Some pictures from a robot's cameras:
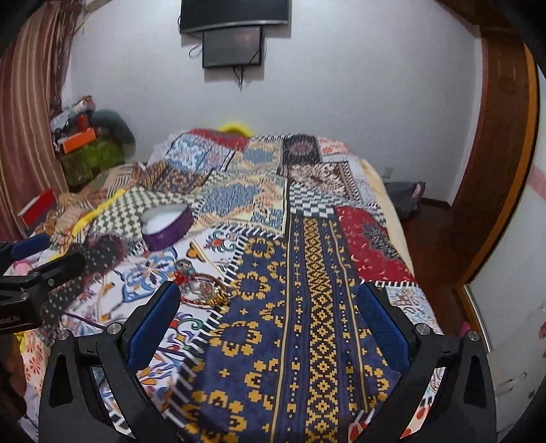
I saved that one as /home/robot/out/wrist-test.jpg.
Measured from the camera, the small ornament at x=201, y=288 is 8.3 inches away.
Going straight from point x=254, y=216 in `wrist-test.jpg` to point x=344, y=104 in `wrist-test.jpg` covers 52.4 inches.
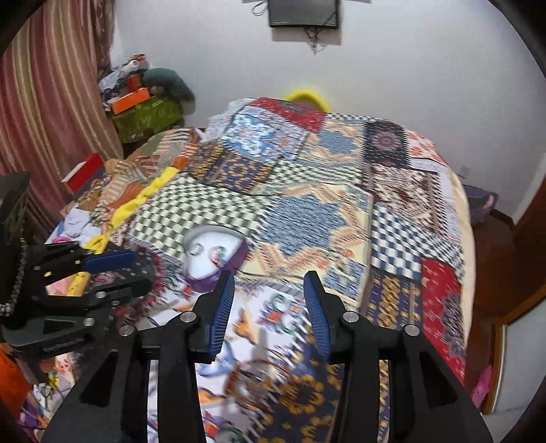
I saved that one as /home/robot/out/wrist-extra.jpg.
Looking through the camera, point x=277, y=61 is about 40.1 inches away.
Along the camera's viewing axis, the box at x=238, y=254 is 11.0 inches out.
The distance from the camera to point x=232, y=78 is 47.4 inches.
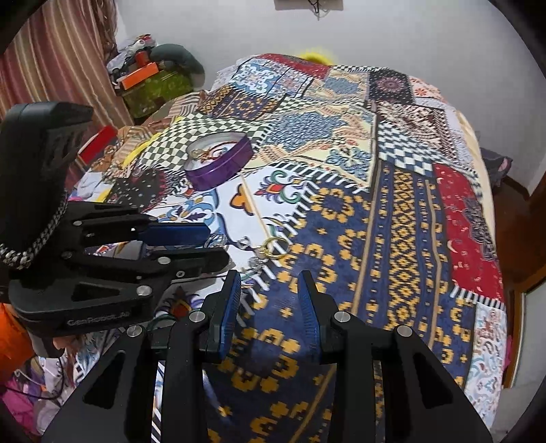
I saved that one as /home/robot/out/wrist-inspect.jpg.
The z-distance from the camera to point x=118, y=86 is 42.9 inches.
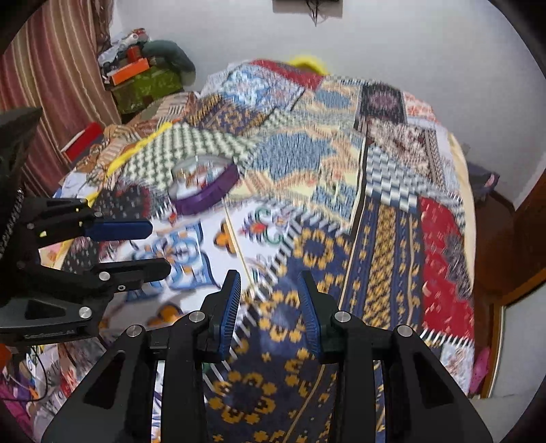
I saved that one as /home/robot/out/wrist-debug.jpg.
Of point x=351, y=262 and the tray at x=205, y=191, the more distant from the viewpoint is the tray at x=205, y=191.
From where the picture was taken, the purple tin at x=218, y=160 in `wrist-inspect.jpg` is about 9.7 inches away.
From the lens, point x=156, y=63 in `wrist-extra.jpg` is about 47.1 inches away.
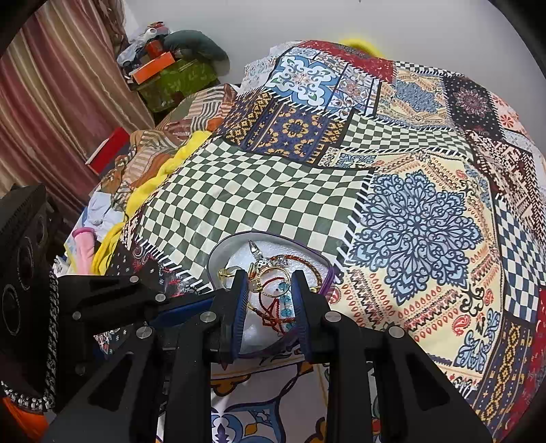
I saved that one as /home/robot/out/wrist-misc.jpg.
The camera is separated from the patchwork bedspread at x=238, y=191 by 9.5 inches.
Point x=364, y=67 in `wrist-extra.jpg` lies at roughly 33.8 inches from the camera.
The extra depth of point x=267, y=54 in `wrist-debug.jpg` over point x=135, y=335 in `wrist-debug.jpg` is 38.8 inches.
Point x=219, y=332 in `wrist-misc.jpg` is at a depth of 2.9 inches.
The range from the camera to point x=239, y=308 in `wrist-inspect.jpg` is 4.9 inches.
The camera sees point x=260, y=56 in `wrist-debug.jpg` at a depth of 42.3 inches.
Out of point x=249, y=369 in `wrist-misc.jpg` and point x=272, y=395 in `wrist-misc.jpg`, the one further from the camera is point x=249, y=369 in `wrist-misc.jpg`.
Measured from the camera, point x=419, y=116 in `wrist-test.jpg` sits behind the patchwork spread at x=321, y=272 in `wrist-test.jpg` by 35.1 inches.
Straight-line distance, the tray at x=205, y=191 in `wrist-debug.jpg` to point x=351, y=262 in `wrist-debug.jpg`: 7.3 inches.
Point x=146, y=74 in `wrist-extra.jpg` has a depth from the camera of 40.3 inches.
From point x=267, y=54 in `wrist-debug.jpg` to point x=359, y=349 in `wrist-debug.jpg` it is 60.2 inches.
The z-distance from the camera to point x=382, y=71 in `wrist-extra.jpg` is 32.7 inches.
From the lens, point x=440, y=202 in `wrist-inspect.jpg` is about 7.1 inches away.
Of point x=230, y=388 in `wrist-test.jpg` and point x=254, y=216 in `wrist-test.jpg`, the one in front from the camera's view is point x=230, y=388 in `wrist-test.jpg`.
